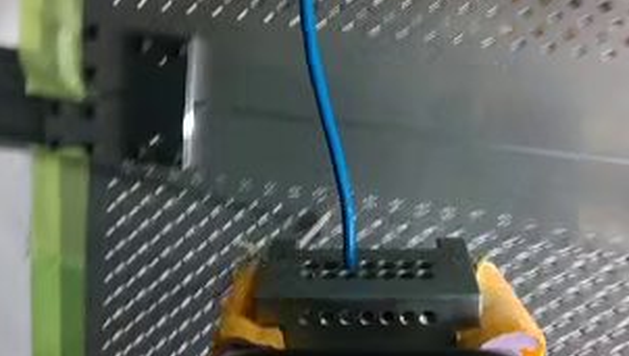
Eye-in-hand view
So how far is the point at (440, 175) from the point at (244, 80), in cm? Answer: about 16.5 centimeters
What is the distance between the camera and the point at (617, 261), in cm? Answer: about 44.0 centimeters
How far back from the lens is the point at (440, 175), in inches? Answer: about 18.1 inches
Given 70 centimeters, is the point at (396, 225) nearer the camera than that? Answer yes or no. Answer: yes
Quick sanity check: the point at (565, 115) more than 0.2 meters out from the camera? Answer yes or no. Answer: yes
